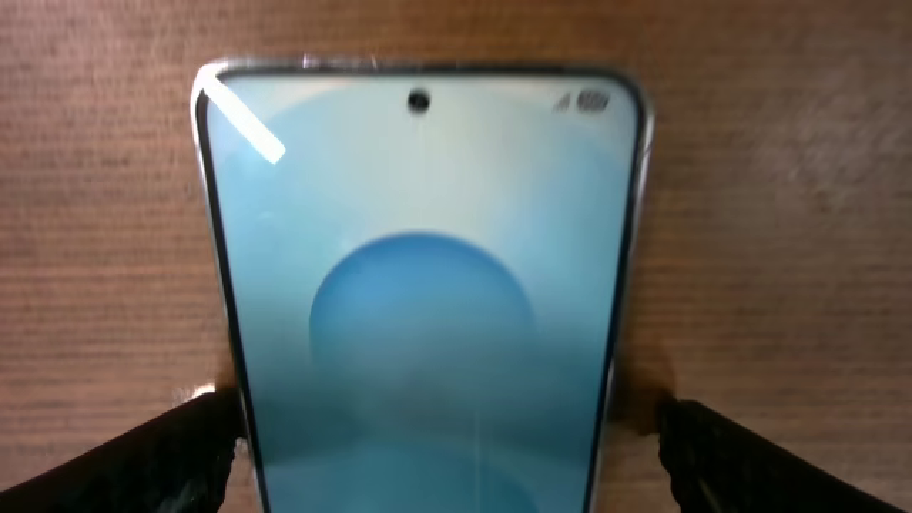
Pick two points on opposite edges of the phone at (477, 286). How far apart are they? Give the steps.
True size ≈ 7.1 cm
Edges: (221, 286), (623, 286)
Size in pixels = 623 - 221 = 402 px
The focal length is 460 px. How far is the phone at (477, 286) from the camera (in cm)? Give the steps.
Distance = focal length × true size / size in pixels = 460 × 7.1 / 402 = 8.1 cm
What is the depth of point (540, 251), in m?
0.080
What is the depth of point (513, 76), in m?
0.073
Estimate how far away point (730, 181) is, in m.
0.084
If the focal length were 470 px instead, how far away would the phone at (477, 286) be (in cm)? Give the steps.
Distance = focal length × true size / size in pixels = 470 × 7.1 / 402 = 8.3 cm
